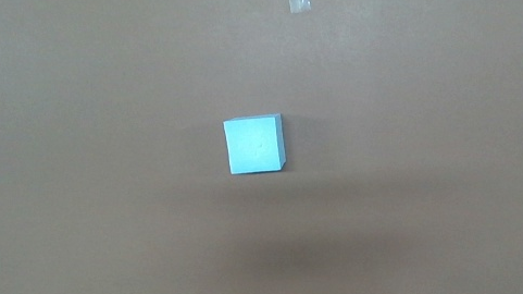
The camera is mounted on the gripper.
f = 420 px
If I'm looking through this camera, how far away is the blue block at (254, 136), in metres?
0.480
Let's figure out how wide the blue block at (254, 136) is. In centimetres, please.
6.4
